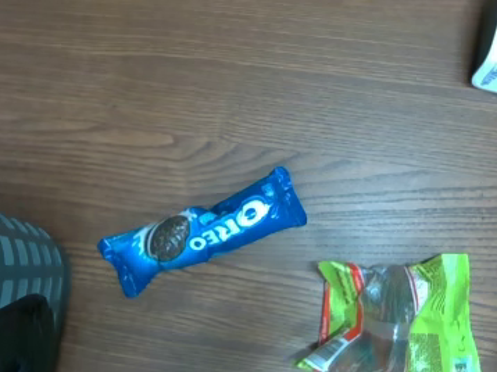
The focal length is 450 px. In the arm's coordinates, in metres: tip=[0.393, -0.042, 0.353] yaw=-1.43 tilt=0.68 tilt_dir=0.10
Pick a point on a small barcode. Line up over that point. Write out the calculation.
Small barcode: at (328, 353)
Spot straight below the gripper: (271, 275)
Error right in the image ≈ 0.051 m
Error up in the image ≈ -0.066 m
Image right, in the arm's axes = (cos(yaw), sin(yaw)) = (cos(-1.43), sin(-1.43)) = (0.140, -0.990)
Image up, in the arm's axes = (-sin(yaw), cos(yaw)) = (0.990, 0.140)
Move = error right × image right + error up × image up = 0.051 × (0.140, -0.990) + (-0.066) × (0.990, 0.140) = (-0.058, -0.060) m
New position = tip + move = (0.393, -0.042) + (-0.058, -0.060) = (0.335, -0.102) m
Length of the move = √((-0.058)² + (-0.060)²) = 0.083 m
Already lined up (within 0.02 m)? 0.083 ≥ 0.02, so no
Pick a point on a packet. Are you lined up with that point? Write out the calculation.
Packet: at (396, 346)
Spot straight below the gripper: (271, 275)
Error right in the image ≈ 0.108 m
Error up in the image ≈ -0.057 m
Image right, in the arm's axes = (cos(yaw), sin(yaw)) = (cos(-1.43), sin(-1.43)) = (0.140, -0.990)
Image up, in the arm's axes = (-sin(yaw), cos(yaw)) = (0.990, 0.140)
Move = error right × image right + error up × image up = 0.108 × (0.140, -0.990) + (-0.057) × (0.990, 0.140) = (-0.041, -0.115) m
New position = tip + move = (0.393, -0.042) + (-0.041, -0.115) = (0.352, -0.157) m
Length of the move = √((-0.041)² + (-0.115)²) = 0.122 m
Lined up (within 0.02 m)? 0.122 ≥ 0.02, so no
